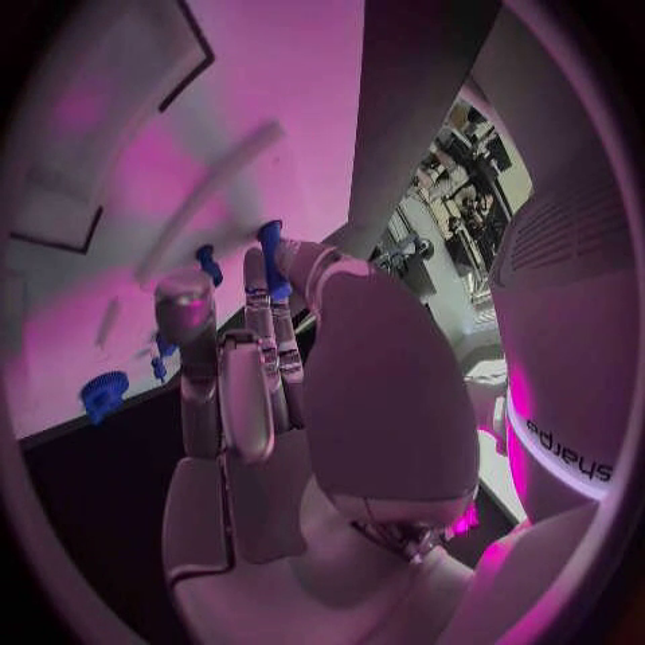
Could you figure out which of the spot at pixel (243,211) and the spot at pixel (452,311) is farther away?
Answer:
spot at pixel (452,311)
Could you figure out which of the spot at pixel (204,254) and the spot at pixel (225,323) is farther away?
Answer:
spot at pixel (225,323)
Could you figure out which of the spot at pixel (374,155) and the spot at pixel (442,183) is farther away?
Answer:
spot at pixel (442,183)
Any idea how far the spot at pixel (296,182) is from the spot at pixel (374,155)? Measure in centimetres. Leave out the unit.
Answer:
8.3
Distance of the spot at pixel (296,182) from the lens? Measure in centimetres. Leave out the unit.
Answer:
10.8
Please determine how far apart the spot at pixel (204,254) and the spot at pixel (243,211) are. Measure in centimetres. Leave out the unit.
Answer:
3.1
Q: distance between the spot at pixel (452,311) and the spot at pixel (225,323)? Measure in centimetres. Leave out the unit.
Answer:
328.2
